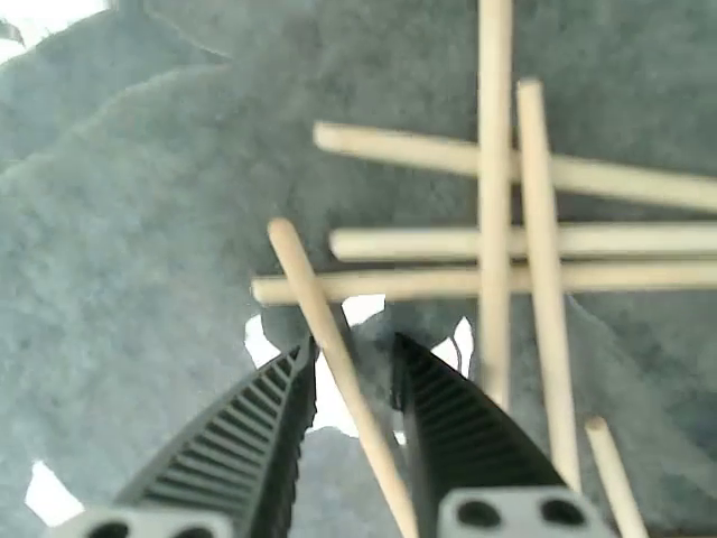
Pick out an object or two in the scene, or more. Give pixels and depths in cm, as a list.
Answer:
- grey cloth (136,224): 11.8 cm

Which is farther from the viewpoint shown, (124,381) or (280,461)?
(124,381)

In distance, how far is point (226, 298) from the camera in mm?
126

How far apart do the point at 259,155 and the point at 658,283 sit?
0.093 m

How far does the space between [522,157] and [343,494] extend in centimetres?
10.2

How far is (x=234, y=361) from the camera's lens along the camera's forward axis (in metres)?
0.133

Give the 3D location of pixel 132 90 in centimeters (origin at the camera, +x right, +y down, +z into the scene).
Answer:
(-4.4, -3.6, 10.6)

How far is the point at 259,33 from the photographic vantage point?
10.2 cm

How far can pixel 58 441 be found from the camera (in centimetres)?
14.3

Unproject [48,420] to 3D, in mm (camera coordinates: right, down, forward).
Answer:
(-82, 43, 140)

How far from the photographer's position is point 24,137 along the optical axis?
0.111m

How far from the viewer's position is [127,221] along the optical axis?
118mm

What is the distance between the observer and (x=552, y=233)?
0.112 metres

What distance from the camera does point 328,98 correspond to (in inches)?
4.23

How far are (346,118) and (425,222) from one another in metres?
0.030

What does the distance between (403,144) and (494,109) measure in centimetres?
2.0

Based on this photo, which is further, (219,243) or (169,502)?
(219,243)
